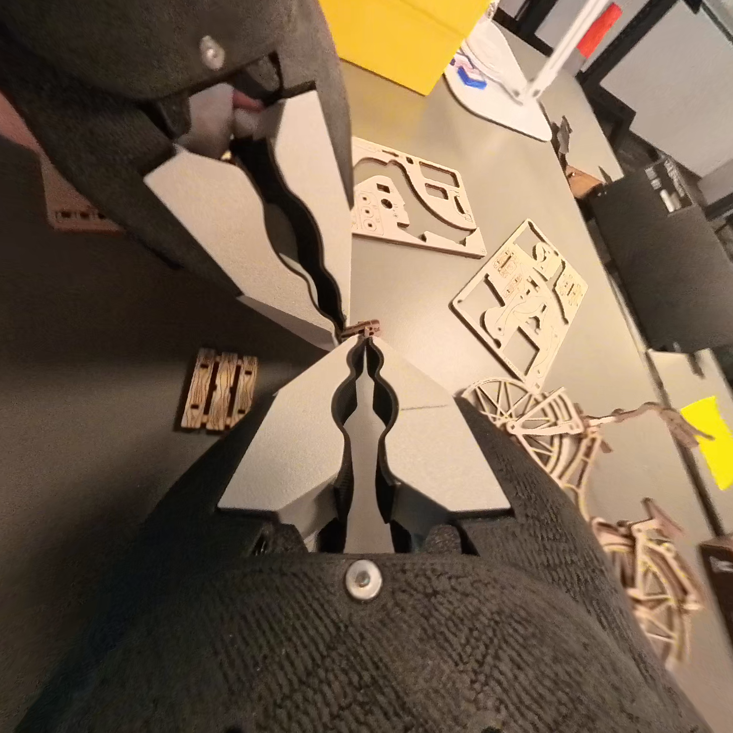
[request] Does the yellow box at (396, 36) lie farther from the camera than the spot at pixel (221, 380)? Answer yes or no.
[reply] Yes.
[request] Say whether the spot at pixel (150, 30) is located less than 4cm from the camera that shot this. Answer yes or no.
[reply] No.
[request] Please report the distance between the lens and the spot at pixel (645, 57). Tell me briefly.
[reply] The distance from the camera to the spot at pixel (645, 57) is 239cm.
